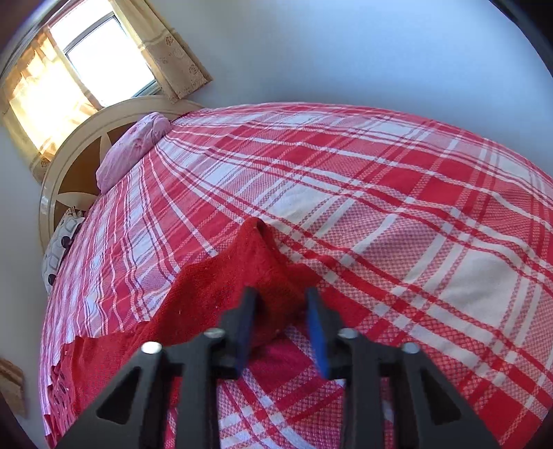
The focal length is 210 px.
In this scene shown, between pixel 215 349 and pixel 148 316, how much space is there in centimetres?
16.6

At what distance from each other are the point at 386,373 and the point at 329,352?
25 mm

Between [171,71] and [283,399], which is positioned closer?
[283,399]

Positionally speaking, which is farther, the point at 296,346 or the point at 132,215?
the point at 132,215

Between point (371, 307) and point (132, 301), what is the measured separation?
259 millimetres

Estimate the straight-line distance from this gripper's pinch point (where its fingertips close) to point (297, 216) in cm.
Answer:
7.0

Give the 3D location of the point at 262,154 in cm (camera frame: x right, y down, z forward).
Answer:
(-2.2, -11.2, 27.1)

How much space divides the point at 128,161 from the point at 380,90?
4.389 ft

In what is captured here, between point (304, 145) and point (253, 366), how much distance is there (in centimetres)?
23.8

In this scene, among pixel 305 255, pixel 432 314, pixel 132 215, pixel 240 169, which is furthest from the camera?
pixel 132 215

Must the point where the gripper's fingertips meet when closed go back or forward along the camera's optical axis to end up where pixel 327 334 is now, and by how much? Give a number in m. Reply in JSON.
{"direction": "back", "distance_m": 0.052}

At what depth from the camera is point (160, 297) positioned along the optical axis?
7.50 inches

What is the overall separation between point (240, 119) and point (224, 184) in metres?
0.28

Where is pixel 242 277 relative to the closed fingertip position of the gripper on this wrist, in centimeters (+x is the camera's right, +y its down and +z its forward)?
(-2.5, -1.0, 0.7)

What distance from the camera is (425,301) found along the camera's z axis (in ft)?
0.29

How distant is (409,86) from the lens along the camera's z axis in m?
0.63

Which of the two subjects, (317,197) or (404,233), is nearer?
(404,233)

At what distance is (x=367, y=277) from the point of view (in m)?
0.11

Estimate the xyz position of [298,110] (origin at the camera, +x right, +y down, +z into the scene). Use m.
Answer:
(0.038, -0.246, 0.357)

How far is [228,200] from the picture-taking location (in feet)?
0.78

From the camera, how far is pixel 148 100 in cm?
105.6

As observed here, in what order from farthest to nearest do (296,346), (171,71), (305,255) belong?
(171,71) > (305,255) > (296,346)

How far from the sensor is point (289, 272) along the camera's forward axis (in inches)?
5.09

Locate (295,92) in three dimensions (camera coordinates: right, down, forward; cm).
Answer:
(12.1, -105.9, 127.6)

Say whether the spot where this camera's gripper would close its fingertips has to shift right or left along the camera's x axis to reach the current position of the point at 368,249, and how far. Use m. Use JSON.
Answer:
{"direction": "right", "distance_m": 0.055}

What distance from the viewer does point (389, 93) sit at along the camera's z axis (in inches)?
29.39

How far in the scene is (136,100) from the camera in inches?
39.86
